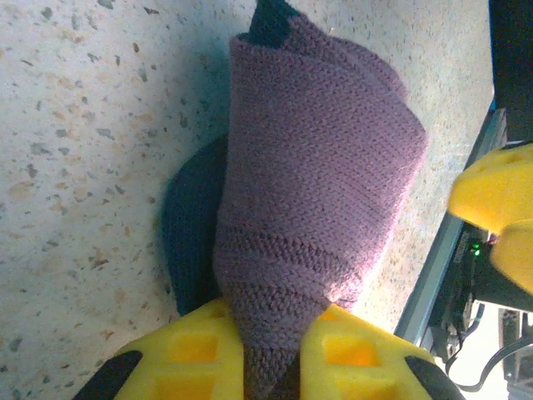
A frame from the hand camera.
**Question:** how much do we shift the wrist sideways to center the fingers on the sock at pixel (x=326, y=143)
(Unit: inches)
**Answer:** 0.5 inches to the right, roughly.

